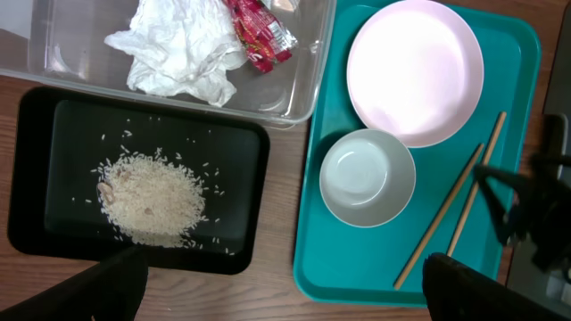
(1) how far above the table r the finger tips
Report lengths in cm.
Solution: 29.0
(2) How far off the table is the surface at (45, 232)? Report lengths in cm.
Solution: 0.0
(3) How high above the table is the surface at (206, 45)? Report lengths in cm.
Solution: 2.9
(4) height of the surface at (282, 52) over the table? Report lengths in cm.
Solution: 2.2
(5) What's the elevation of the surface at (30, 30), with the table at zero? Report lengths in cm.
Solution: 2.5
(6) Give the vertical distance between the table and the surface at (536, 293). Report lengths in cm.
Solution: 4.5
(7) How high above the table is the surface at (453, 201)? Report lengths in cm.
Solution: 0.0
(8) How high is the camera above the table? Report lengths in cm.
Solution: 38.0
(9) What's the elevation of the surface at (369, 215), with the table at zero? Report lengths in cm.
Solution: 2.2
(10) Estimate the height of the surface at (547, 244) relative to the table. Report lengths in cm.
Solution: 18.6
